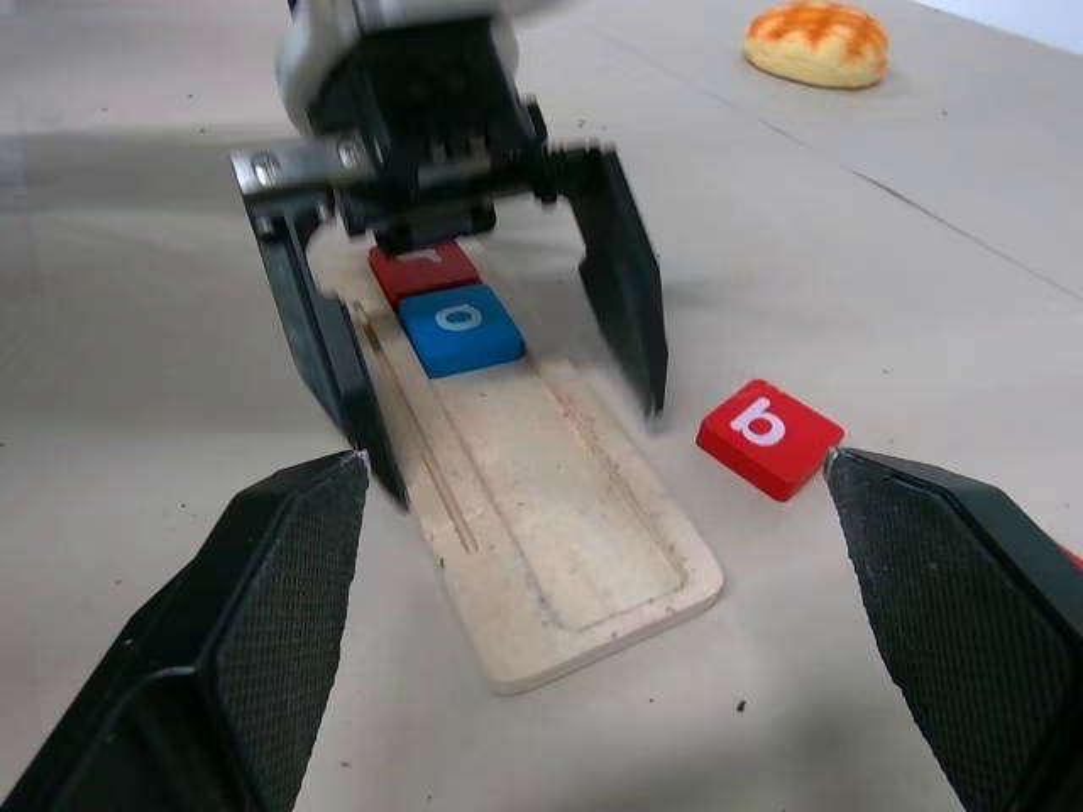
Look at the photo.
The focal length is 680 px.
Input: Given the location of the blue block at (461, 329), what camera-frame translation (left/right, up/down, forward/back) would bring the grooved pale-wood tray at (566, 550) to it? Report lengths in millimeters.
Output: 29 millimeters to the left, 57 millimeters up, 45 millimeters forward.
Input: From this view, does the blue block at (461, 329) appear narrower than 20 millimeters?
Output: No.
